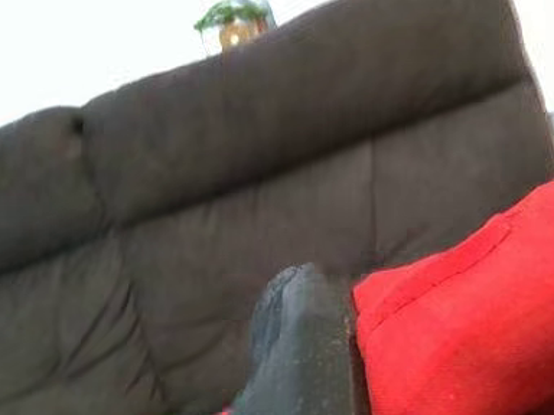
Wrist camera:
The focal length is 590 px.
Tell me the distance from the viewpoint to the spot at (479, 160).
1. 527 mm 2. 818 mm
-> 2
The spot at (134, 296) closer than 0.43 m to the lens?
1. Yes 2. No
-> 2
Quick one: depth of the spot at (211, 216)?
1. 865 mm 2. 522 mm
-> 1
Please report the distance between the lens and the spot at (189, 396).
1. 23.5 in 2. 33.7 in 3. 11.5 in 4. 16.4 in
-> 2
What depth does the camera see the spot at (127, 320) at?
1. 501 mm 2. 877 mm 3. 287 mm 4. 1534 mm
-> 2
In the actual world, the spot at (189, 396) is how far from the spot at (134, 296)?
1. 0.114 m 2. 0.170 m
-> 2
